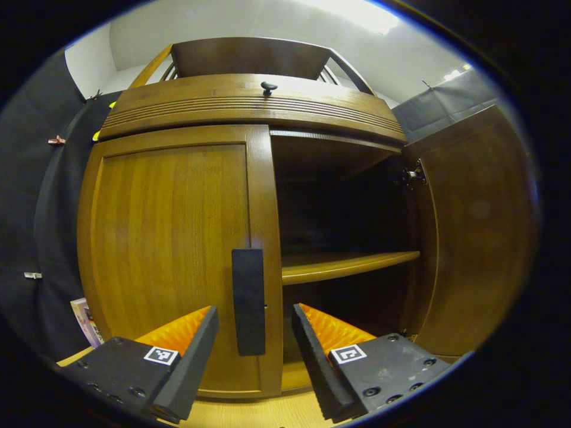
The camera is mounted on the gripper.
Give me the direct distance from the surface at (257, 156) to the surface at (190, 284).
Roughly 18 centimeters.
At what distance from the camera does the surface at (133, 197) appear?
Roughly 17 centimeters.
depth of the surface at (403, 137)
Roughly 29 centimeters.
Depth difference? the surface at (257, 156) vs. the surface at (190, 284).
Roughly 4 centimeters.
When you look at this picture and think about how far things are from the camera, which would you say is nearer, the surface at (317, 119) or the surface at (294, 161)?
The surface at (317, 119).
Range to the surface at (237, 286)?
Roughly 15 centimeters.
